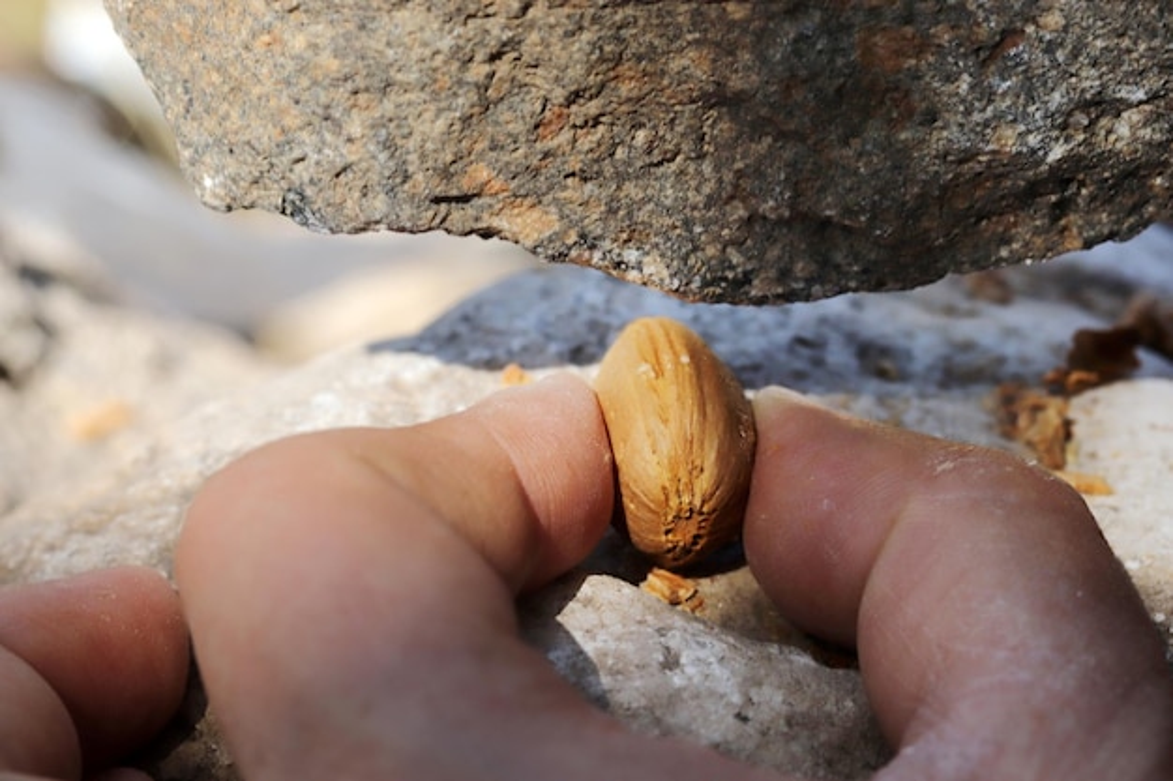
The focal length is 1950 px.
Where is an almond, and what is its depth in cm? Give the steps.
Pixel: (675, 441)
Edge pixels: (654, 319), (697, 560)
Apparent size = √((697 − 654)² + (560 − 319)²) = 245 px
Actual size ≈ 2.0 cm
Distance = focal length × actual size / apparent size = 1950 × 2.0 / 245 = 15.9 cm
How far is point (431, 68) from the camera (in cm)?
15.3
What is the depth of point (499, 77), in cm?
15.4
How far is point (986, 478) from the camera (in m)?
0.148
